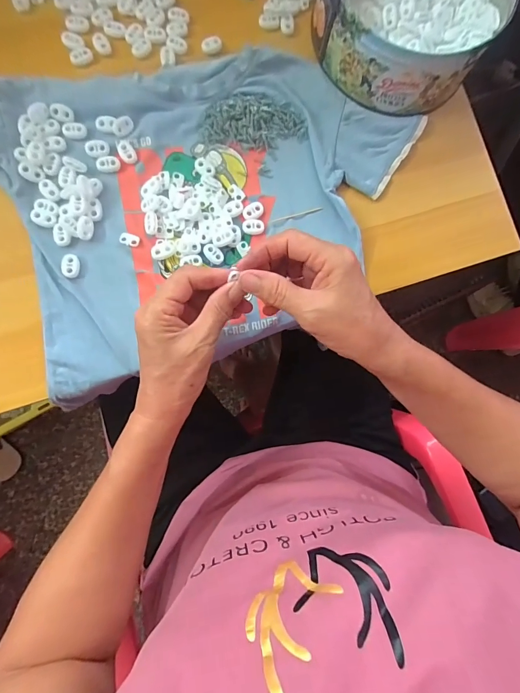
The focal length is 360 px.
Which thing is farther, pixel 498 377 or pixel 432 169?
pixel 498 377

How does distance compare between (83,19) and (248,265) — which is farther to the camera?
(83,19)

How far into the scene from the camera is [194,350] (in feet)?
0.89

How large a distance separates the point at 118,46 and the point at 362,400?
0.49 meters

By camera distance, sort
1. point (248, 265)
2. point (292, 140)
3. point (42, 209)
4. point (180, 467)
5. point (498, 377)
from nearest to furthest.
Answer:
point (248, 265) → point (42, 209) → point (292, 140) → point (180, 467) → point (498, 377)

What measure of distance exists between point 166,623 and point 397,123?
49.8 cm

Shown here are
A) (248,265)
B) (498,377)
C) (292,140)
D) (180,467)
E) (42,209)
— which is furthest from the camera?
(498,377)

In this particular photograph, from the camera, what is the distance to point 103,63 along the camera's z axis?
36.5 centimetres

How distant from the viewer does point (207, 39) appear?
14.90 inches

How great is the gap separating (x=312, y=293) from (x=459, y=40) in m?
0.35

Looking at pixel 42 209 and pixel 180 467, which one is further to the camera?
pixel 180 467

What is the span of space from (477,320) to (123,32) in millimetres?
949

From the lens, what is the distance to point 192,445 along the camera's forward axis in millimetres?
491

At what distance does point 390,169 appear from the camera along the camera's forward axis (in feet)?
1.29

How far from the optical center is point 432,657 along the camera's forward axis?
0.532 feet

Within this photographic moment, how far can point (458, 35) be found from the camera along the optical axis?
14.70 inches

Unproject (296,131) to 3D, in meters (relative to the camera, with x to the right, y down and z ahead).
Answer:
(0.040, -0.233, 0.385)

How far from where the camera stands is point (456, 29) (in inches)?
14.76

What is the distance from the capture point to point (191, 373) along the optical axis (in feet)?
0.89

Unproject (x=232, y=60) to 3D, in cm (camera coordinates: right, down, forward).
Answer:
(-2.9, -29.8, 37.2)

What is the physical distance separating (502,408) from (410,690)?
21.3cm

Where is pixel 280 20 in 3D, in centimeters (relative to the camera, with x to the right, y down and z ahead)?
(2.3, -35.8, 39.1)

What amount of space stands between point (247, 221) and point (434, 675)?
35.7 centimetres
